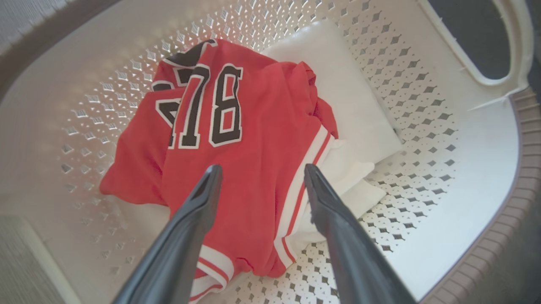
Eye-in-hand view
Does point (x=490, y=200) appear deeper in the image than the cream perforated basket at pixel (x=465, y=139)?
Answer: No.
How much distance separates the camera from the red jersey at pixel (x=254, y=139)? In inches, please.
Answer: 6.2 inches.
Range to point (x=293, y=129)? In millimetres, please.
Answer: 170 millimetres.
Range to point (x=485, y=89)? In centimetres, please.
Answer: 13.4 centimetres.
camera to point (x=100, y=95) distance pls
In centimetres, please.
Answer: 13.9 centimetres.
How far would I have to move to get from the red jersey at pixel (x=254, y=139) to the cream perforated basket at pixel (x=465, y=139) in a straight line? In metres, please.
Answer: 0.163 metres.
